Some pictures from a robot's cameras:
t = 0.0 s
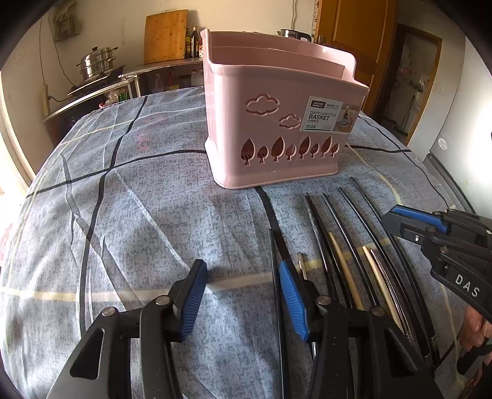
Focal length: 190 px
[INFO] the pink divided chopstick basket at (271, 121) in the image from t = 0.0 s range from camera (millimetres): 140
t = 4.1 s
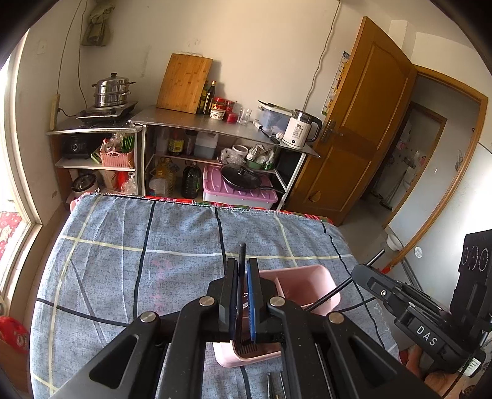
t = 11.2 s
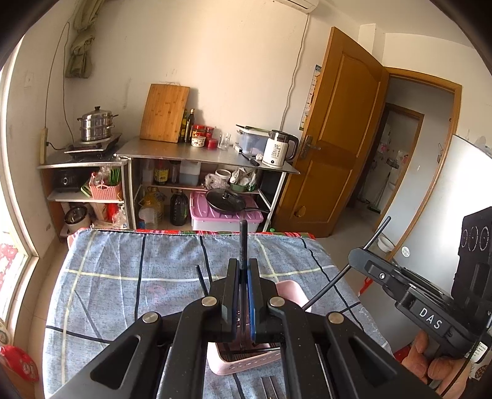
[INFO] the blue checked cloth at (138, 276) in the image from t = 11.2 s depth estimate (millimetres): 349
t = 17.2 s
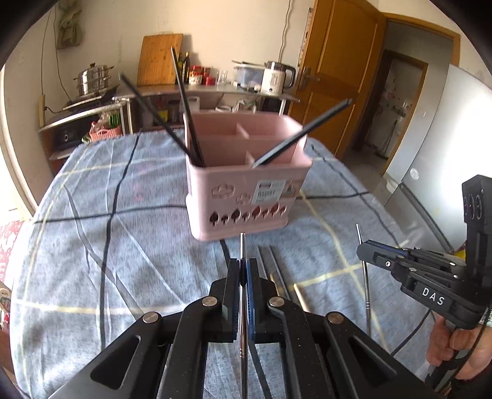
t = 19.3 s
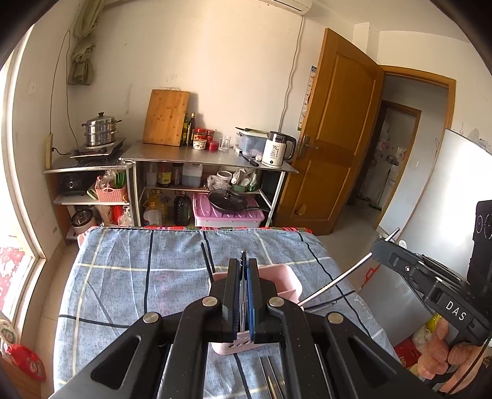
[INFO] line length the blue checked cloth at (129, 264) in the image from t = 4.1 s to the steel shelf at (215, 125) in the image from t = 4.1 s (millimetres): 1008
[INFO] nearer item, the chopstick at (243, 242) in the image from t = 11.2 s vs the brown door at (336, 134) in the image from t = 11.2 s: chopstick
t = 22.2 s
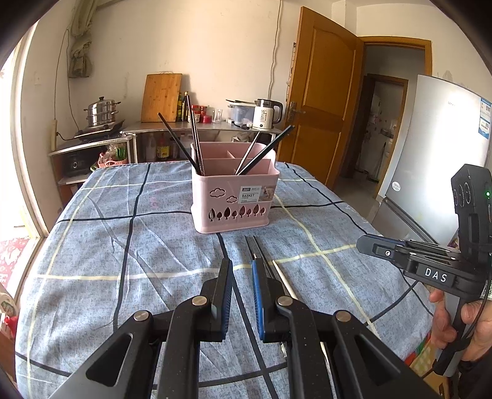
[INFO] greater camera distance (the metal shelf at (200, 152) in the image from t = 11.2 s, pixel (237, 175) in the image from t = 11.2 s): pixel (237, 175) in the image from t = 11.2 s
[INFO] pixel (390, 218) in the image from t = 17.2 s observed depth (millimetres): 347
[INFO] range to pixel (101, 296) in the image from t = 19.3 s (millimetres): 283
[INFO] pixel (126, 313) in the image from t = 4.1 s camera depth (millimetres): 216
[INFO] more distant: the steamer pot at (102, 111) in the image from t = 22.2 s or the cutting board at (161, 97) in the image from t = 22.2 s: cutting board
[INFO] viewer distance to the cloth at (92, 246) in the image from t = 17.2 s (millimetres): 193
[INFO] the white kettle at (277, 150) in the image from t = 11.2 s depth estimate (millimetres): 1190
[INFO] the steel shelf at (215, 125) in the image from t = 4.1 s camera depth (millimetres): 1113
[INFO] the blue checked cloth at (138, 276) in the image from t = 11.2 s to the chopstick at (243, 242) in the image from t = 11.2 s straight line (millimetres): 360
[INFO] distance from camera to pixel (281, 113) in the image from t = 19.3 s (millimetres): 1569
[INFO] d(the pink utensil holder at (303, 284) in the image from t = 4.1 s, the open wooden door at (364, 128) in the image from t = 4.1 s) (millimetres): 1489
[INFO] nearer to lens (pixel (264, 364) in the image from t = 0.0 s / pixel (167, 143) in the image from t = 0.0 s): pixel (264, 364) in the image from t = 0.0 s
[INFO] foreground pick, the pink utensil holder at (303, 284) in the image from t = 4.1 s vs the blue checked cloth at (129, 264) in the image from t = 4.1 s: pink utensil holder
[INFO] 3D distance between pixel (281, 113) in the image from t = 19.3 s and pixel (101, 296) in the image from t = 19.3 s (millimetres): 1736
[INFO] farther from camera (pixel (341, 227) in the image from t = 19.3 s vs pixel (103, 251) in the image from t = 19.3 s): pixel (341, 227) in the image from t = 19.3 s
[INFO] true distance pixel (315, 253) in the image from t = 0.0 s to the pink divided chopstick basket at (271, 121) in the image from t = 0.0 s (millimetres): 106
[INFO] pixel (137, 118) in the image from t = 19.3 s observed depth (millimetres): 1236
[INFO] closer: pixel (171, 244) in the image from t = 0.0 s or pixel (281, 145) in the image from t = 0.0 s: pixel (171, 244) in the image from t = 0.0 s
